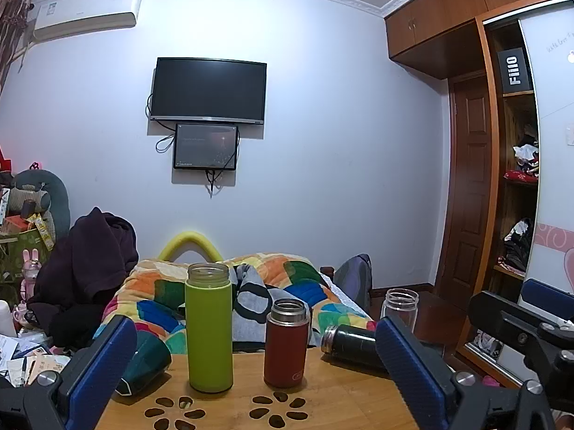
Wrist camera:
Which would be the incorrect pick if the instruction was 'take the one on the right in this view', the dark teal cup or the black flask near (353, 345)? Answer: the dark teal cup
A person stands in front of the camera, facing it. Which of their hands, left or right, is farther from the dark teal cup? Answer: left
For someone standing opposite the camera and facing it, is the tall green flask near (209, 329) to their left or right of the black flask near (353, 345)? Answer: right
